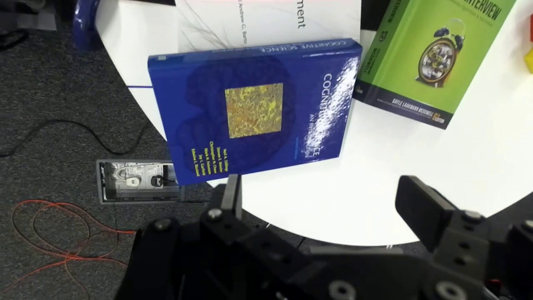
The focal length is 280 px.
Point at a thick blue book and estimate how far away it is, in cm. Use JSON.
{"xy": [254, 101], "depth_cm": 36.2}
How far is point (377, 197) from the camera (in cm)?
56.6
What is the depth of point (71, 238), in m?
1.215
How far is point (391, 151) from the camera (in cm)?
52.9
